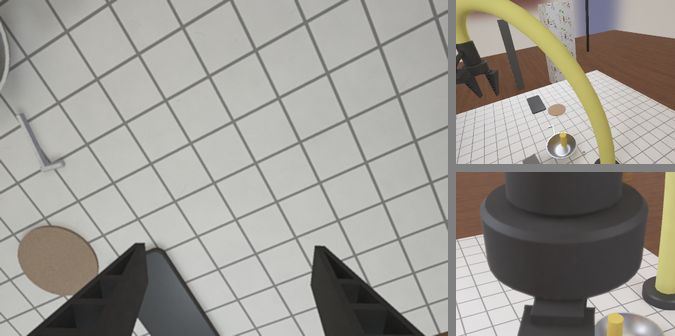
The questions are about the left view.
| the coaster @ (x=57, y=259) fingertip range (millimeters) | 329 |
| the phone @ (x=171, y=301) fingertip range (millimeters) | 296 |
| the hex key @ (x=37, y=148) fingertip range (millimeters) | 288 |
